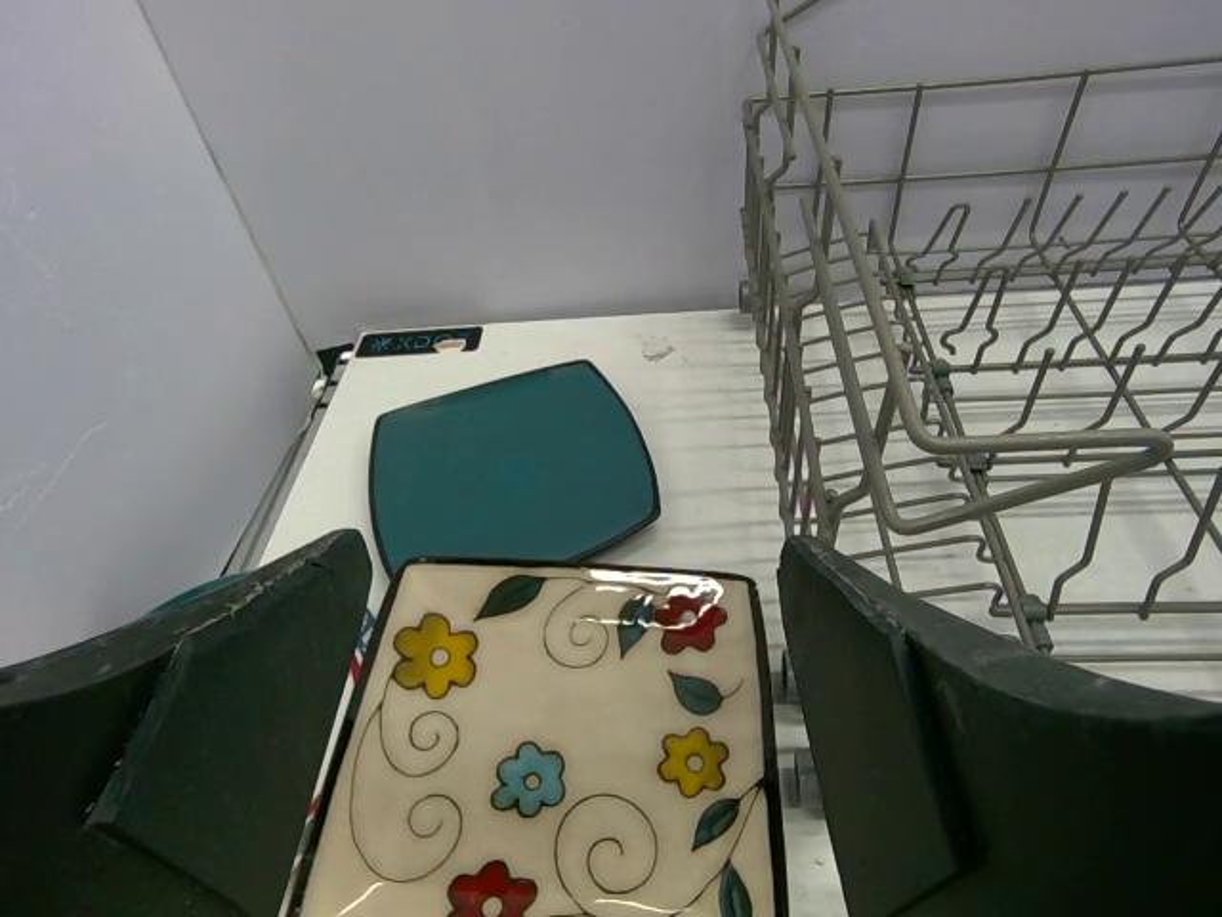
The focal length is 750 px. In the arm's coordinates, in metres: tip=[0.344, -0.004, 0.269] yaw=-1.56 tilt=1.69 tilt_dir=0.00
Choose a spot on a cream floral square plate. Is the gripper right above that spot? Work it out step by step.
Cream floral square plate: pixel (558, 755)
Where the gripper would land: (640, 913)
Gap right in the image ≈ -0.038 m
Gap up in the image ≈ 0.069 m
Image right, in the arm's axes = (cos(yaw), sin(yaw)) = (cos(-1.56), sin(-1.56)) = (0.011, -1.000)
Image up, in the arm's axes = (-sin(yaw), cos(yaw)) = (1.000, 0.011)
Move = gap right × image right + gap up × image up = -0.038 × (0.011, -1.000) + 0.069 × (1.000, 0.011) = (0.069, 0.039) m
Target = tip + move = (0.344, -0.004) + (0.069, 0.039) = (0.413, 0.035) m
Distance to move = √(0.069² + 0.039²) = 0.079 m
Lined up (within 0.02 m)? 0.079 ≥ 0.02, so no
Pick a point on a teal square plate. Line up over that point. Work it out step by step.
Teal square plate: pixel (520, 467)
Where the gripper would land: (640, 913)
Gap right in the image ≈ -0.073 m
Gap up in the image ≈ 0.267 m
Image right, in the arm's axes = (cos(yaw), sin(yaw)) = (cos(-1.56), sin(-1.56)) = (0.011, -1.000)
Image up, in the arm's axes = (-sin(yaw), cos(yaw)) = (1.000, 0.011)
Move = gap right × image right + gap up × image up = -0.073 × (0.011, -1.000) + 0.267 × (1.000, 0.011) = (0.266, 0.076) m
Target = tip + move = (0.344, -0.004) + (0.266, 0.076) = (0.610, 0.072) m
Distance to move = √(0.266² + 0.076²) = 0.277 m
Lined up before moving (within 0.02 m)? 0.277 ≥ 0.02, so no
